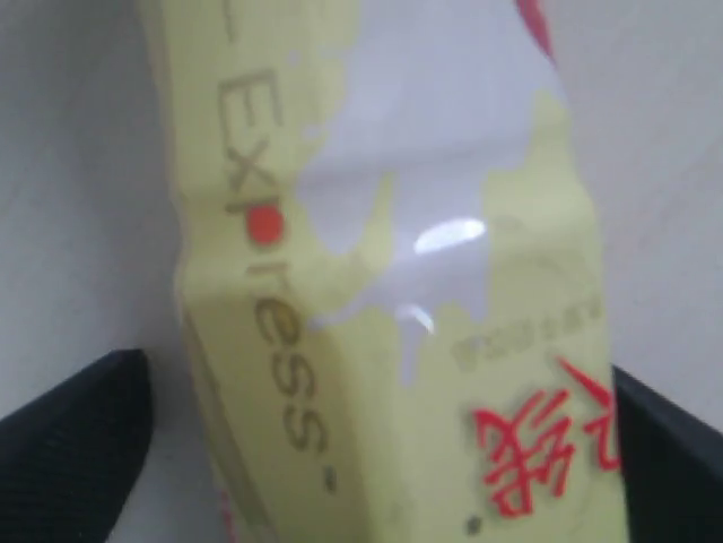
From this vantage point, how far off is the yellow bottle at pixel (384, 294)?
About 6.0 centimeters.
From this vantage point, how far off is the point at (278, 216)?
About 6.1 centimeters.
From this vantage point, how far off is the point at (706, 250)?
About 11.9 centimeters.
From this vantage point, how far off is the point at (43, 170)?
About 11.8 centimeters.
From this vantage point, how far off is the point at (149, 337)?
About 12.3 centimeters.
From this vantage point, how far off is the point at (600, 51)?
About 11.3 centimeters.
